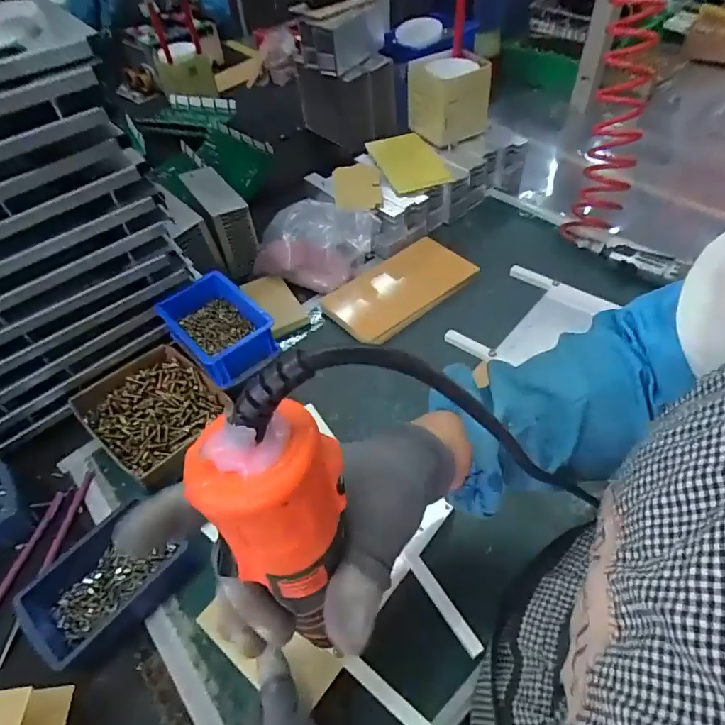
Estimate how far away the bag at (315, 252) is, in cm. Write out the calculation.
Endpoints: (264, 230), (365, 262)
Actual size ≈ 16.4 cm
Size in pixels = √((365 - 264)² + (262 - 230)²) = 106 px
Focal length ≈ 490 px
Distance = focal length · actual size / size in pixels = 490 · 16.4 / 106 = 75.8 cm
